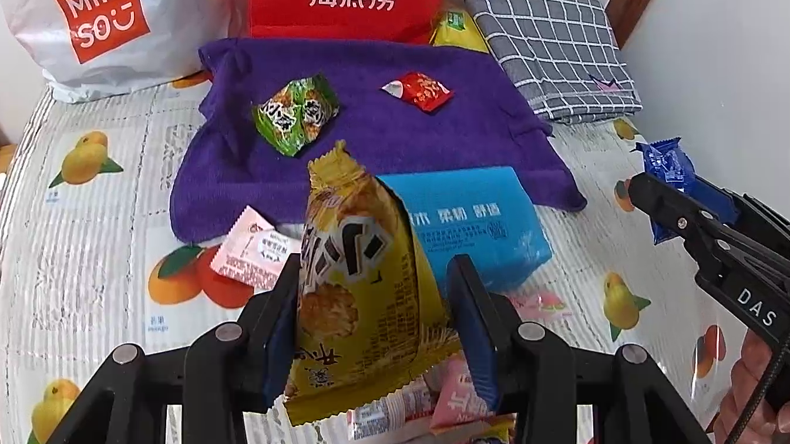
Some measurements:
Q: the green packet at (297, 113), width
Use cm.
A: 7.5cm
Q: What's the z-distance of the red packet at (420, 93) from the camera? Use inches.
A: 15.0in
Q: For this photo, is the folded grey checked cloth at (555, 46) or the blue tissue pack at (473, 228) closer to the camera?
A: the blue tissue pack
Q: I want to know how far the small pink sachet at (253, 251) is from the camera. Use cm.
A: 24.1cm
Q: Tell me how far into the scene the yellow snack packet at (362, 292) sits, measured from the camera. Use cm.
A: 8.5cm
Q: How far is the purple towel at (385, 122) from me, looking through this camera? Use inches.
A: 14.7in
